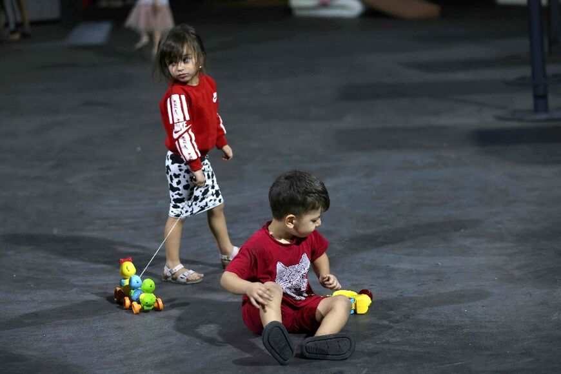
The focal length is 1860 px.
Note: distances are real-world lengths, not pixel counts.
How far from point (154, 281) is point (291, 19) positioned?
110ft

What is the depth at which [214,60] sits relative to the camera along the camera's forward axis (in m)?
31.7

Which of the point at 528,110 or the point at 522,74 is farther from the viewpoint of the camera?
the point at 522,74

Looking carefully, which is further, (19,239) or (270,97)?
(270,97)

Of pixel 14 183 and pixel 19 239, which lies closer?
pixel 19 239

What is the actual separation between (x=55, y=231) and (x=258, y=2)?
4195cm

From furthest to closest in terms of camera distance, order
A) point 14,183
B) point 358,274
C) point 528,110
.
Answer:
point 528,110
point 14,183
point 358,274

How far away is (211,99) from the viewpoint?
36.3ft

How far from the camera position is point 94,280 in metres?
11.3

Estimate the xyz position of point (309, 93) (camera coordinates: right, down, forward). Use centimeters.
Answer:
(38, -123, 2448)

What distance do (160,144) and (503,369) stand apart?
37.2 ft

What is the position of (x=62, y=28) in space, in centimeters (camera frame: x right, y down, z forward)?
(-521, -377, 4447)

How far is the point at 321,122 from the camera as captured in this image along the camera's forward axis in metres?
20.7

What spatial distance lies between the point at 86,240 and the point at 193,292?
2.42 meters

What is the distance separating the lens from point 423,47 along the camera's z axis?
32312mm

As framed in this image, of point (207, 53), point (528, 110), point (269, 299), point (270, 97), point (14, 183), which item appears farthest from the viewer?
point (207, 53)

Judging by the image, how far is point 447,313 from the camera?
9.59 metres

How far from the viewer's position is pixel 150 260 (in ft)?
38.9

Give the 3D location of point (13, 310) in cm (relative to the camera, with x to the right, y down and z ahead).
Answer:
(-147, 68, 1027)

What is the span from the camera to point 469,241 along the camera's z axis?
12070mm

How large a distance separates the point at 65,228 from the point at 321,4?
3174cm

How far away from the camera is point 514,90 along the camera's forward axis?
23.2 m

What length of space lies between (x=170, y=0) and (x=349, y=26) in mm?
18170
